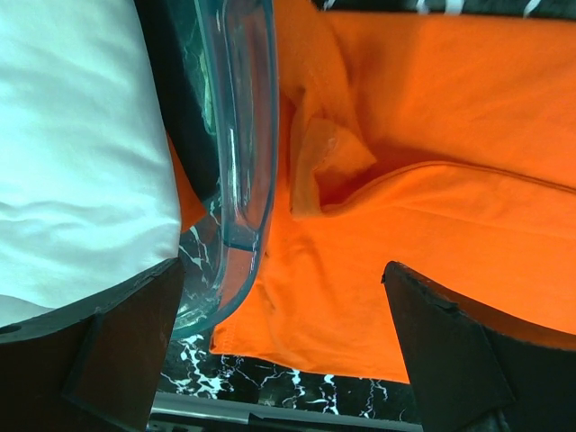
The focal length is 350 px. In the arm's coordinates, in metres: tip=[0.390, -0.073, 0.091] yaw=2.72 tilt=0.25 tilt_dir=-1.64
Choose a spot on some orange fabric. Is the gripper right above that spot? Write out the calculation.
Orange fabric: at (428, 130)
Spot straight below the gripper: (295, 190)
Offset right in the picture ≈ 0.069 m
Offset up in the picture ≈ 0.033 m
Picture right, in the arm's axes = (cos(yaw), sin(yaw)) = (cos(2.72), sin(2.72)) = (-0.912, 0.409)
Picture up, in the arm's axes = (-sin(yaw), cos(yaw)) = (-0.409, -0.912)
Move = offset right × picture right + offset up × picture up = 0.069 × (-0.912, 0.409) + 0.033 × (-0.409, -0.912) = (-0.076, -0.002) m
Goal = tip + move = (0.390, -0.073) + (-0.076, -0.002) = (0.314, -0.075) m
Distance to move = √((-0.076)² + (-0.002)²) = 0.076 m
Lined up (within 0.02 m)? 0.076 ≥ 0.02, so no
